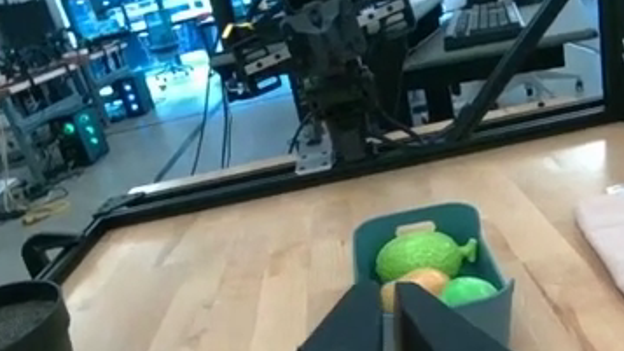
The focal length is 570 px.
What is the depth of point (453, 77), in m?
1.111
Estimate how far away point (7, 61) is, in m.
4.308
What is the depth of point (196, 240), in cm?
69.1
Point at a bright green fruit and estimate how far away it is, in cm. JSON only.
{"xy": [422, 250], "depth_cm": 45.4}
